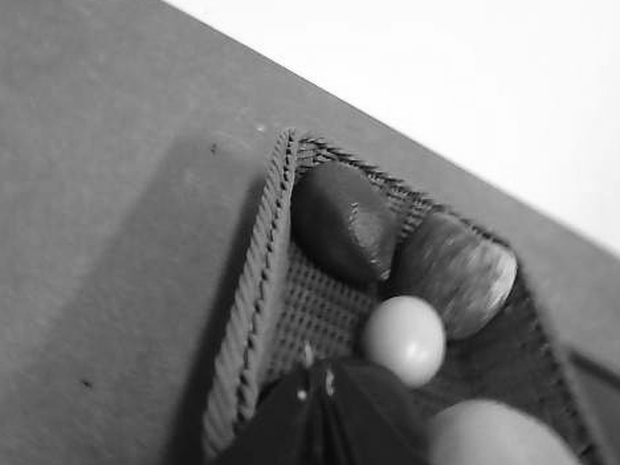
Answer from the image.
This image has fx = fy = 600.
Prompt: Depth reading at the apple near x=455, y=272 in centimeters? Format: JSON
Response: {"estimate_cm": 34.9}

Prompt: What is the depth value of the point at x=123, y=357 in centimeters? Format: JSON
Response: {"estimate_cm": 26.7}

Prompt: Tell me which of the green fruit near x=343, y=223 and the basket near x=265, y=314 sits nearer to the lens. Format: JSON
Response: {"estimate": "basket"}

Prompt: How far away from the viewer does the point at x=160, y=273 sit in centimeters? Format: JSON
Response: {"estimate_cm": 32.1}

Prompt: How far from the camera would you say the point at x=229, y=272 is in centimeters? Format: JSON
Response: {"estimate_cm": 35.2}

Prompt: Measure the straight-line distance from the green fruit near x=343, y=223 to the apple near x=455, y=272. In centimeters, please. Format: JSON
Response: {"estimate_cm": 7.1}

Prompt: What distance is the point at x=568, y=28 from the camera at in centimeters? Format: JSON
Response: {"estimate_cm": 66.6}

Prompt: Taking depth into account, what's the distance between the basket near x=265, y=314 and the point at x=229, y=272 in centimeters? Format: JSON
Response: {"estimate_cm": 12.4}

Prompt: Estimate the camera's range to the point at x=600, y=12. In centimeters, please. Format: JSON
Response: {"estimate_cm": 65.5}

